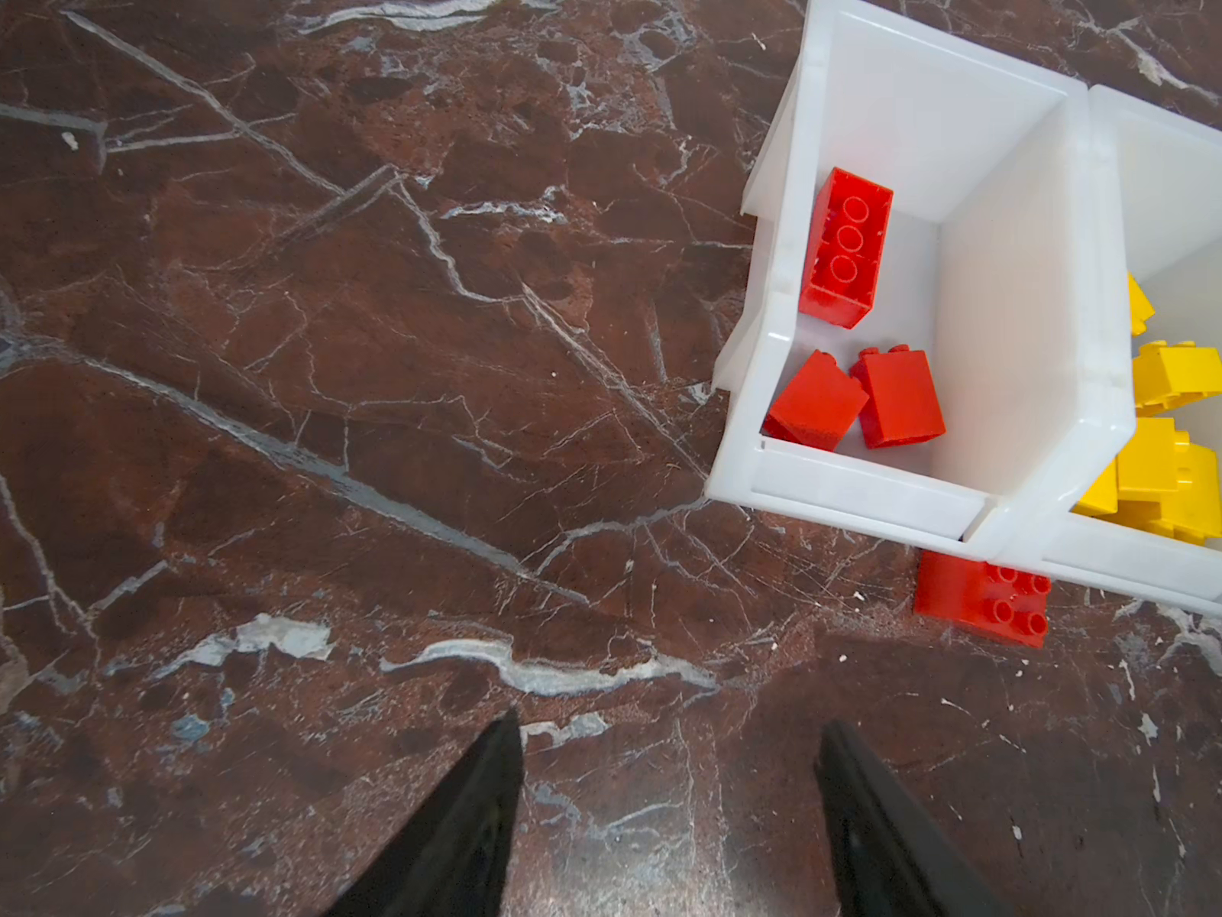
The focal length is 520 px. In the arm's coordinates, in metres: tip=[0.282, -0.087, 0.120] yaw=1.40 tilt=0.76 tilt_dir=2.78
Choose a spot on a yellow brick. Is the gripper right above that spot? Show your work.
Yellow brick: at (1178, 374)
Where the gripper would land: (612, 679)
Error right in the picture ≈ 0.236 m
Error up in the picture ≈ 0.113 m
Picture right, in the arm's axes = (cos(yaw), sin(yaw)) = (cos(1.40), sin(1.40)) = (0.170, 0.985)
Picture up, in the arm's axes = (-sin(yaw), cos(yaw)) = (-0.985, 0.170)
Move = error right × picture right + error up × picture up = 0.236 × (0.170, 0.985) + 0.113 × (-0.985, 0.170) = (-0.071, 0.252) m
Target = tip + move = (0.282, -0.087) + (-0.071, 0.252) = (0.211, 0.165) m
Length of the move = √((-0.071)² + 0.252²) = 0.262 m
Lined up (within 0.02 m)? 0.262 ≥ 0.02, so no
